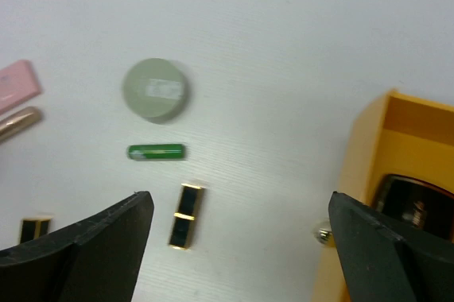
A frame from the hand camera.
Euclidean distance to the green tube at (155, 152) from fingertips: 0.253m
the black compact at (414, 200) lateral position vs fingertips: right: 0.145m
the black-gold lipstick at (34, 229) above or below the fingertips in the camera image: below
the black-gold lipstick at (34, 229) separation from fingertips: 0.339m
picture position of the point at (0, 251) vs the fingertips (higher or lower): lower
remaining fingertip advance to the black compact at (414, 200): 0.058m
